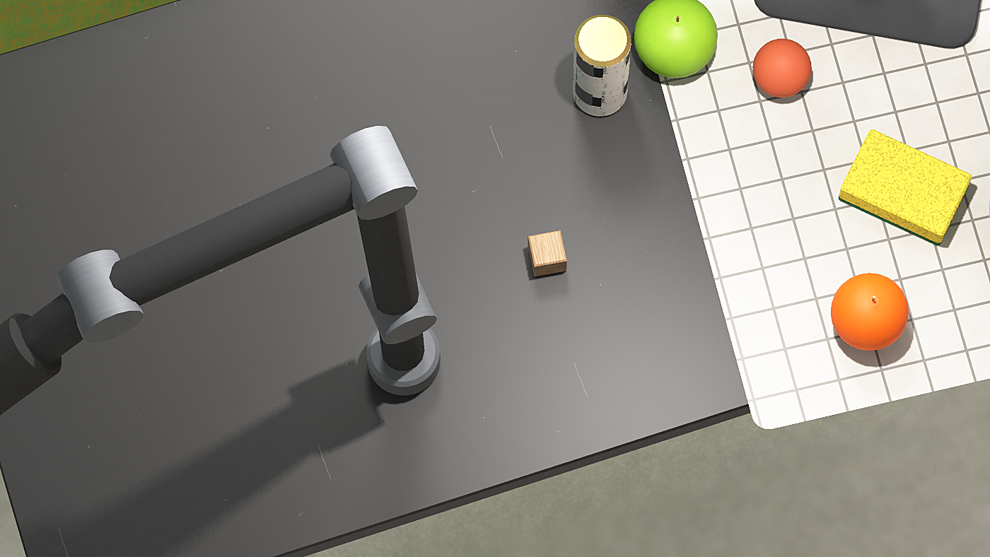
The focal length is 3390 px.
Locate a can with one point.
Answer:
(601, 65)

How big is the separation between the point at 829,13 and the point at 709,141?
17.6cm

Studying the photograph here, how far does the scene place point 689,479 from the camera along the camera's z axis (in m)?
3.994

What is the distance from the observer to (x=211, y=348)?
3.214 m

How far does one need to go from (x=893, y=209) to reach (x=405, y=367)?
0.488 meters

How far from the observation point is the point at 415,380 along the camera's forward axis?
3167 mm

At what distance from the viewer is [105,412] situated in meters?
3.195

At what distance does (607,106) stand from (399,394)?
0.345 meters

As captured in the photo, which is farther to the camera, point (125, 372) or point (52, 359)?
point (125, 372)

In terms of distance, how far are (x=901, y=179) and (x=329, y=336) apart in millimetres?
564

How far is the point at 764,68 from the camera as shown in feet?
10.661

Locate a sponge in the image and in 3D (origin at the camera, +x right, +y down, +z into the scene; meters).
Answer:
(904, 187), at (0.390, -0.086, 3.227)

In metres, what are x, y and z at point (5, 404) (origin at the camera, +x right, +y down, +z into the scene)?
(-0.400, 0.103, 2.771)

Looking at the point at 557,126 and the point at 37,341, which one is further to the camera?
the point at 557,126

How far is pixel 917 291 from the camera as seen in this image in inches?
127.03

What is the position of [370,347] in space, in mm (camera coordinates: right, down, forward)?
(-116, 65, 3177)

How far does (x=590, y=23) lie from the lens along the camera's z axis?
3.174 metres

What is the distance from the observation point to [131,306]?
2.720m
